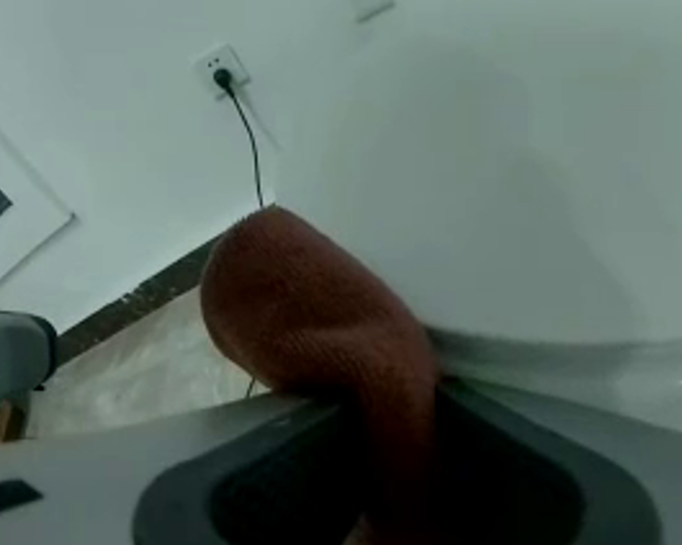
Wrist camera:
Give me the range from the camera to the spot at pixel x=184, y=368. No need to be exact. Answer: It's roughly 88 cm from the lens.
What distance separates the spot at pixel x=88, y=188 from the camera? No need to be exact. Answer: Somewhere near 86 cm.
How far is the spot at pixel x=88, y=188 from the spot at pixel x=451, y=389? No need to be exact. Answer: The distance is about 102 cm.
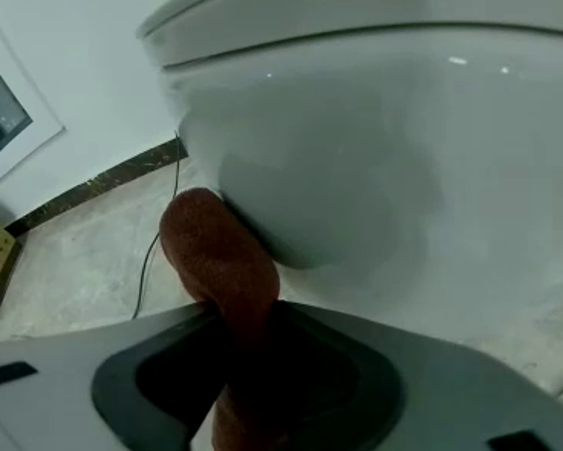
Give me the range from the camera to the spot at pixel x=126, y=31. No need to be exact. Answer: It's roughly 48 cm from the lens.
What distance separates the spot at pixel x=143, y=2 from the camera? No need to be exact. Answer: Somewhere near 43 cm.
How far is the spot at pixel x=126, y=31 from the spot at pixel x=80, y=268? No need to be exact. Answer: The distance is about 81 cm.
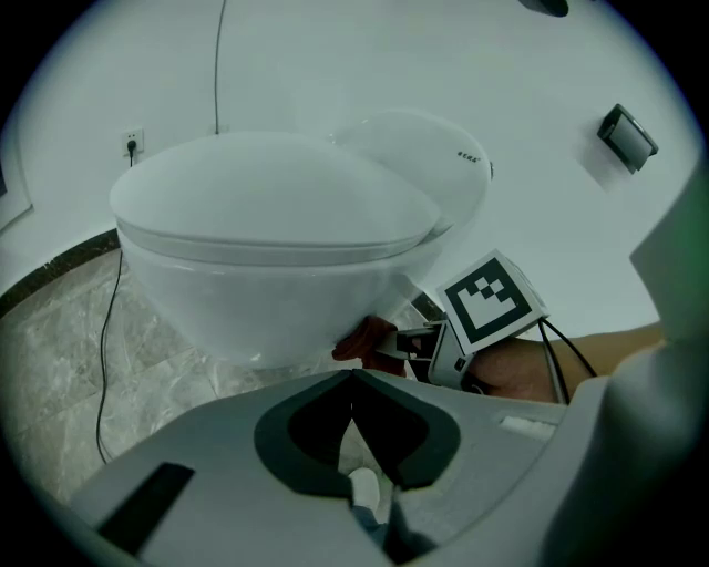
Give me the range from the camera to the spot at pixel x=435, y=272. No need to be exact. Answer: It's roughly 66 cm from the lens.
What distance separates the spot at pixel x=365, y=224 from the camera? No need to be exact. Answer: Somewhere near 13 cm.
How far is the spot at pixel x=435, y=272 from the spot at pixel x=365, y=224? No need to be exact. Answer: The distance is about 63 cm.
